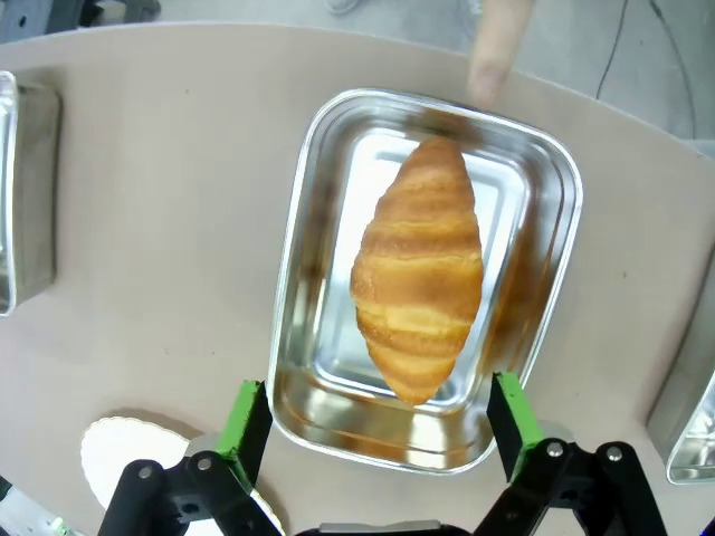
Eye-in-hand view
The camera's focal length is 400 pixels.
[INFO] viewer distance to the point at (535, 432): 9.8 cm
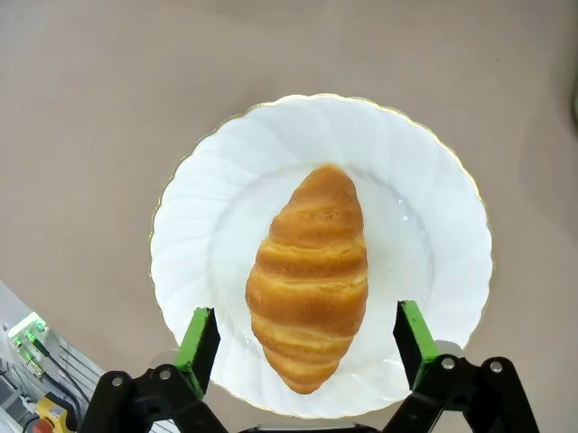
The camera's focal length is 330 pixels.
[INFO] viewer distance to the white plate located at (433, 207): 17.5 cm
